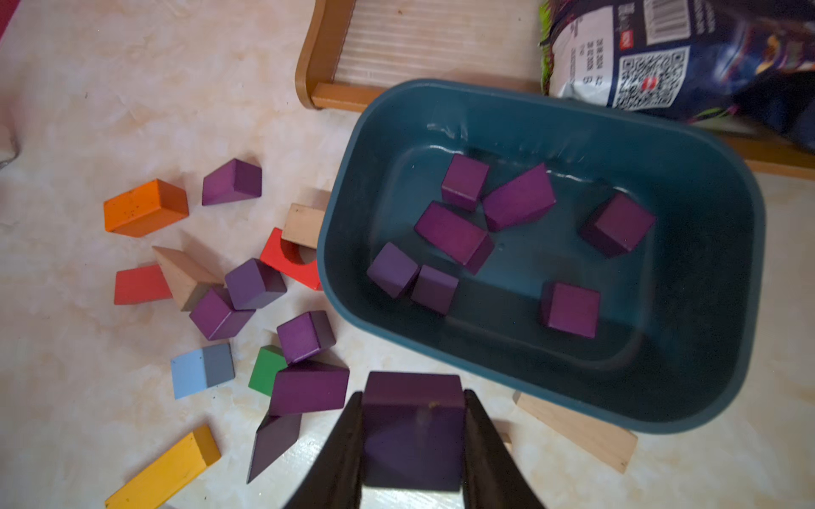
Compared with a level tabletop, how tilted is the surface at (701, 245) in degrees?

Roughly 87 deg.

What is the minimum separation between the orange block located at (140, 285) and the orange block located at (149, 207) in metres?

Roughly 0.03 m.

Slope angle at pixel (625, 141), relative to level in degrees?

Roughly 85 deg.

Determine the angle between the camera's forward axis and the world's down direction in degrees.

Roughly 12 deg.

